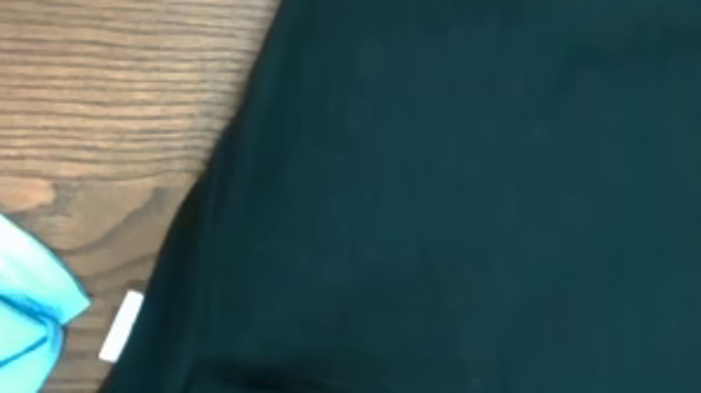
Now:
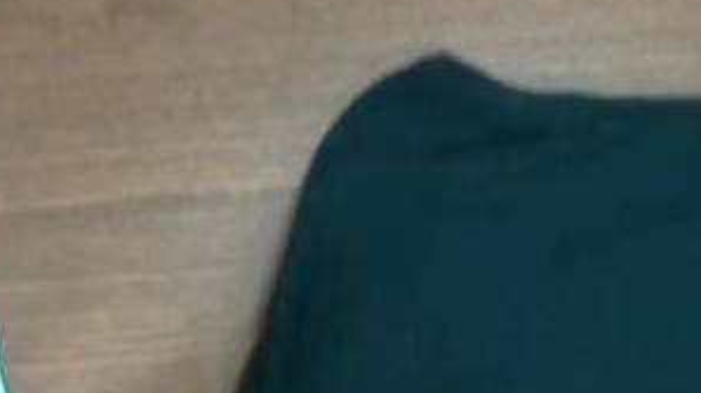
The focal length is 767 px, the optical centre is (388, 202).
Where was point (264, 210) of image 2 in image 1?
out of view
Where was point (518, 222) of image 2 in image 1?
[527, 31]
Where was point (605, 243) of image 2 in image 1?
[614, 67]
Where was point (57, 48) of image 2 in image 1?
out of view
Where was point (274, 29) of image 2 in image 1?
out of view
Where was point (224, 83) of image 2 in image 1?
out of view
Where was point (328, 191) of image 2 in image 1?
out of view
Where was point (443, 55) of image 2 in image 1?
out of view
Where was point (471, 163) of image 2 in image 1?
out of view
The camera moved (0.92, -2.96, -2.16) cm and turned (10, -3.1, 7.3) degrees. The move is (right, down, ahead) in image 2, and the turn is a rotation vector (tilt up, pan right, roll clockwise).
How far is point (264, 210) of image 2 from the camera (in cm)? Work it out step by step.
Same point in image 1: out of view, so can't triangulate
Depth by eye ≈ 32.6 cm
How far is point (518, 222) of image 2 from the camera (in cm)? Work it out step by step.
Same point in image 1: (527, 31)
Lens distortion: small
Without the rotation = (527, 31) rotated by (-10, 3.1, -7.3) degrees = (552, 148)
Shift in y = 148 - 222 = -74 px
Pixels from centre = 148 - 202 = -54 px
Depth = (focal length * move down - pixels from centre * move ahead) / shift = (767 * (-2.96) - (-54) * (-2.16)) / (-74) = (-2270.32 - 116.64) / (-74) = -2386.96 / (-74) = 32.3 cm
